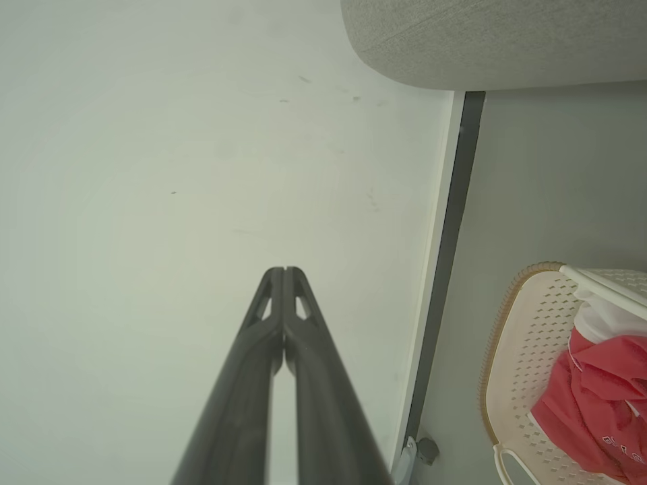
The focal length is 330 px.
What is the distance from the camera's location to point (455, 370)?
75.0 centimetres

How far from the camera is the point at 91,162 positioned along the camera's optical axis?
542mm

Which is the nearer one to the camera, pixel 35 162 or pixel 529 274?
pixel 529 274

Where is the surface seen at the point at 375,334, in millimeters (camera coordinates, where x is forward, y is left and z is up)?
(793, -125, -224)

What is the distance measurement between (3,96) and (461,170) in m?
0.805

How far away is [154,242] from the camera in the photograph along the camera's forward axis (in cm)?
61.3

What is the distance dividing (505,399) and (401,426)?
1.747 ft

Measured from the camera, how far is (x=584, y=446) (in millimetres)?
413

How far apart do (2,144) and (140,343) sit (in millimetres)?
449

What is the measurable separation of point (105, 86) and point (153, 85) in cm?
7.5

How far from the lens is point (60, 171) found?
0.537 metres

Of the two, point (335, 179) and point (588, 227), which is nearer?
point (588, 227)

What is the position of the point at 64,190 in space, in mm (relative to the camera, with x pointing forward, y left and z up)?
(548, 460, 95)

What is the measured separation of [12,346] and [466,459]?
1036 mm

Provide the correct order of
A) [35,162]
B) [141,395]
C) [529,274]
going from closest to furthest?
[529,274] < [35,162] < [141,395]

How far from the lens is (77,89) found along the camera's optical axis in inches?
19.75

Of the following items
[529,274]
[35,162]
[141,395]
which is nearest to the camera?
[529,274]

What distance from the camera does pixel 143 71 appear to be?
51.3 centimetres

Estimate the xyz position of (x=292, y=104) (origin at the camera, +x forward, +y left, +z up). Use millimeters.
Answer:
(576, 54, 235)

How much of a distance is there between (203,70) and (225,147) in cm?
12.1

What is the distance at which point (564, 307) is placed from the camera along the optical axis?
419 millimetres

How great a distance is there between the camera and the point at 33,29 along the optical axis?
46.0cm

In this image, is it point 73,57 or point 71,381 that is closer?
point 73,57
